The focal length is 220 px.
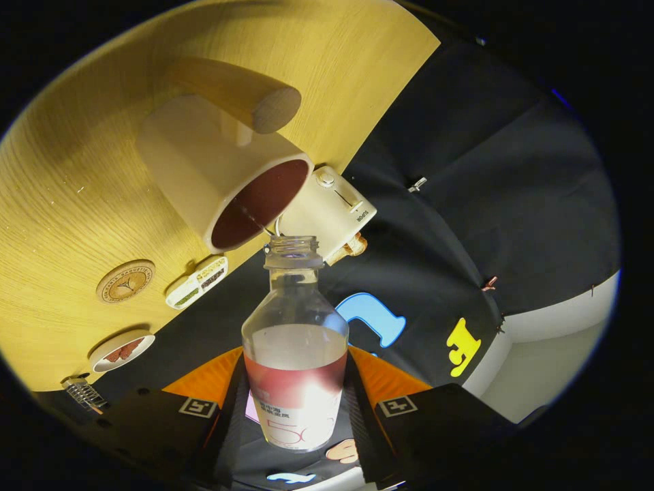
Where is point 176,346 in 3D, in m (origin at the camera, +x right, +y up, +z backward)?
(-0.468, -0.370, -0.520)

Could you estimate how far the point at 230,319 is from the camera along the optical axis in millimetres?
622

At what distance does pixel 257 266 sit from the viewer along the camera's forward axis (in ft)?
2.362

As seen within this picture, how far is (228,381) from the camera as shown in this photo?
0.084 metres

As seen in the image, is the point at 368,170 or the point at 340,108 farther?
the point at 368,170

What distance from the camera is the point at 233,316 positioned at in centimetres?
63.0

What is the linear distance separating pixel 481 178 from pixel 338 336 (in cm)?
99.7

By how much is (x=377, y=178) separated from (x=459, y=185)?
16.07 inches

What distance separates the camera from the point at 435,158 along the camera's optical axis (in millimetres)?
827

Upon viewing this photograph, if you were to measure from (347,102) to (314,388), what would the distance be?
0.422 metres

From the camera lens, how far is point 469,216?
0.925m

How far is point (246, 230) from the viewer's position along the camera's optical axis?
0.132 meters

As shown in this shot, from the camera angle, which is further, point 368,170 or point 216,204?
point 368,170

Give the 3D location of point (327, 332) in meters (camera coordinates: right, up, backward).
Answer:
(0.001, -0.049, -0.103)

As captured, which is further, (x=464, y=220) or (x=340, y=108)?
(x=464, y=220)

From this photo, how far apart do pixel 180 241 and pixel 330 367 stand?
25.7 cm

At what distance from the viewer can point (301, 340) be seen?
0.318 feet
